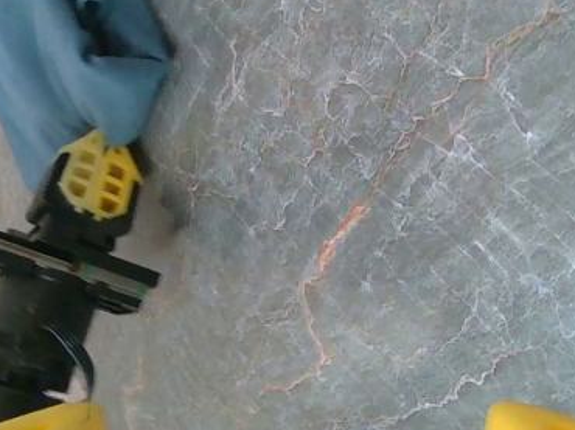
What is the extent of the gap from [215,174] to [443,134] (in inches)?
5.97

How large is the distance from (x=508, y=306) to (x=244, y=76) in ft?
0.50

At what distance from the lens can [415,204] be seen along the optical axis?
23.8cm

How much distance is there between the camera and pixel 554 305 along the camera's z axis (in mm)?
210

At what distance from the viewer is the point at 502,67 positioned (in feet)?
0.62

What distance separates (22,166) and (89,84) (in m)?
0.18

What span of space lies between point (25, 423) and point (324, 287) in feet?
0.73

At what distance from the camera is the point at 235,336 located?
38.8cm

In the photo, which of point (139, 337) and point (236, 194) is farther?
point (139, 337)

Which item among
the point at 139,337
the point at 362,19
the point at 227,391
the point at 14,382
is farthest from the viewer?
the point at 139,337

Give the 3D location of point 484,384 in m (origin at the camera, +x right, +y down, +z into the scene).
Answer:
(0.080, 0.069, 0.248)

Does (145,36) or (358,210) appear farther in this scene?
(145,36)

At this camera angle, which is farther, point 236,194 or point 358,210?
point 236,194

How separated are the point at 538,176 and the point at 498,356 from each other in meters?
0.08

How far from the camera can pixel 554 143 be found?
7.37 inches

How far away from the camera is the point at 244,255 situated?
0.34 meters

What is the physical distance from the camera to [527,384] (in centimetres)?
23.2

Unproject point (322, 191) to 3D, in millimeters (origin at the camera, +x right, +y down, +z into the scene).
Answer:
(16, -11, 275)

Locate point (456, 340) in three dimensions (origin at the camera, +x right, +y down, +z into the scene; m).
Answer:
(0.069, 0.052, 0.250)

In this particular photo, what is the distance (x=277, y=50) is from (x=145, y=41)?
89 mm

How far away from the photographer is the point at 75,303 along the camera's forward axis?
0.33 m

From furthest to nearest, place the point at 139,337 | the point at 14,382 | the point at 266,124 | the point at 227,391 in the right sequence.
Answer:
the point at 139,337 > the point at 227,391 > the point at 14,382 > the point at 266,124

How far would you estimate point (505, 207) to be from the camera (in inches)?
8.23
